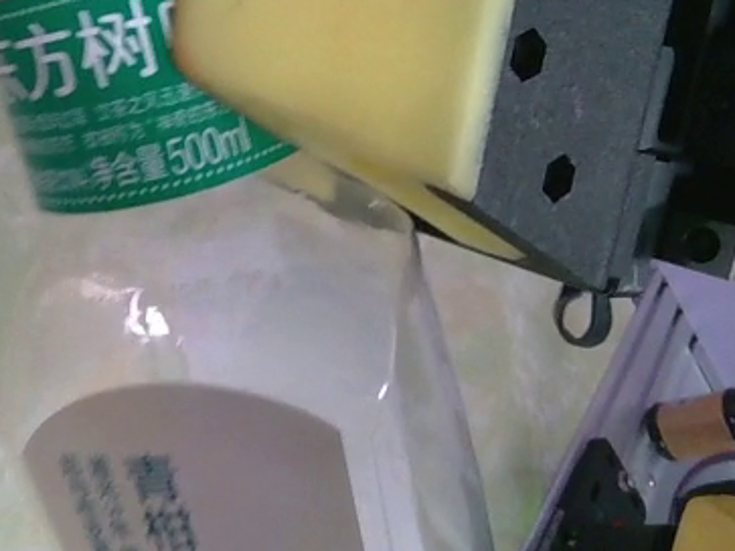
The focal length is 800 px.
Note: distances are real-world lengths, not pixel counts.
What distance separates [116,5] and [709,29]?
8.9 cm

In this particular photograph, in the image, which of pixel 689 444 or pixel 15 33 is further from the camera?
pixel 689 444

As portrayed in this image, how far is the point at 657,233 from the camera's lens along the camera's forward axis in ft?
0.452

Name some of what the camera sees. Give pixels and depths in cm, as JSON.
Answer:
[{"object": "white-labelled bottle", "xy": [187, 521], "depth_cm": 10.0}]

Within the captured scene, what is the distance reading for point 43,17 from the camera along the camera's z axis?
85 mm

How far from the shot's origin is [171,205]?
0.312ft

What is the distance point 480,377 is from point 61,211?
1.411 feet

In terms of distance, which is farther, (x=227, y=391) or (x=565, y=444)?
(x=565, y=444)

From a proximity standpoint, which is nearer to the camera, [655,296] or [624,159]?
[624,159]

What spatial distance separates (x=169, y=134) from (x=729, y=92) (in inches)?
3.36

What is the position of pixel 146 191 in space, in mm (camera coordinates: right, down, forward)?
(-27, -10, 94)

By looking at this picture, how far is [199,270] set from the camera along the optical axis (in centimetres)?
9.5

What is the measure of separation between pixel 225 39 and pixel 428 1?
2.3 centimetres

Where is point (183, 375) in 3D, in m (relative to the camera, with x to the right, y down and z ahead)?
(-0.021, 0.012, 0.090)

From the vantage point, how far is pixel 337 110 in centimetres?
9.0

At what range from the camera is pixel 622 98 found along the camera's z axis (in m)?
0.106

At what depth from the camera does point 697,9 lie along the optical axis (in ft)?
0.406

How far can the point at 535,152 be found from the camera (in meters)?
0.099
